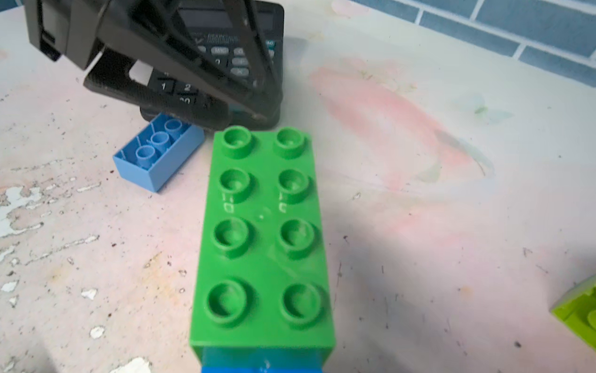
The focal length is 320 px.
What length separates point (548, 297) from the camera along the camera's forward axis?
20.9 centimetres

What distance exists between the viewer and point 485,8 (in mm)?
430

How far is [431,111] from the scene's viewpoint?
327 mm

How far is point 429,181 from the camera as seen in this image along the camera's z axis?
263 mm

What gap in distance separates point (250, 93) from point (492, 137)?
24.6 centimetres

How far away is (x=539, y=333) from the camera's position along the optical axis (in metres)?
0.192

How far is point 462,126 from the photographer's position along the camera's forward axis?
0.316 m

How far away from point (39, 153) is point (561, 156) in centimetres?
43.0

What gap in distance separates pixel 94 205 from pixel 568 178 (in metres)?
0.361

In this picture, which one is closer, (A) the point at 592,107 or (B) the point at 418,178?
(B) the point at 418,178

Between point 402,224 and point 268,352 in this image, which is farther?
point 402,224

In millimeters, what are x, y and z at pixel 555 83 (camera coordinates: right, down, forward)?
(258, -96, 376)

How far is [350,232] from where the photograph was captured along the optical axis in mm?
220

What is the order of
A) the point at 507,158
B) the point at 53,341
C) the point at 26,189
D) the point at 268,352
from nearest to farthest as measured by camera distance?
the point at 268,352 → the point at 53,341 → the point at 26,189 → the point at 507,158

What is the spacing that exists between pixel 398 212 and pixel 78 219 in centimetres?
22.3

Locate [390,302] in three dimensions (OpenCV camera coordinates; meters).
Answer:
(0.052, 0.064, 0.191)

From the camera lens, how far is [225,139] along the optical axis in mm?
97

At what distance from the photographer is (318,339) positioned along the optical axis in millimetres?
69

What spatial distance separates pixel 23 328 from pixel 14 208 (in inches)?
3.52

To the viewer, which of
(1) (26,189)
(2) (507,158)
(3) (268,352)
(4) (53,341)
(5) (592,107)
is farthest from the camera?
(5) (592,107)

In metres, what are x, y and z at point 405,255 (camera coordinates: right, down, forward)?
(0.067, 0.042, 0.215)

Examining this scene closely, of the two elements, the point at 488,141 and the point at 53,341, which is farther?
the point at 488,141

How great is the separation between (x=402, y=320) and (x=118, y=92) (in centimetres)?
19.2
